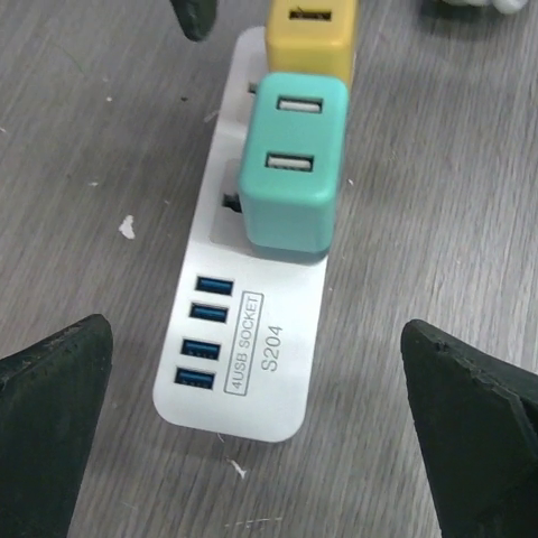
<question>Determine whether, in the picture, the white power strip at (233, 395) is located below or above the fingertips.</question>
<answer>below</answer>
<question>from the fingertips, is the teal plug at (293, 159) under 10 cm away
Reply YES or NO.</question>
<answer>YES</answer>
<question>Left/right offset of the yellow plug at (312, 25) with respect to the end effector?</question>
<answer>1.6 cm right</answer>
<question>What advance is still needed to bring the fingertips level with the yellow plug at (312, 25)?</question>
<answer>roughly 6.1 cm</answer>
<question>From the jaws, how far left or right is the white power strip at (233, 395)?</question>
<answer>0.7 cm left</answer>
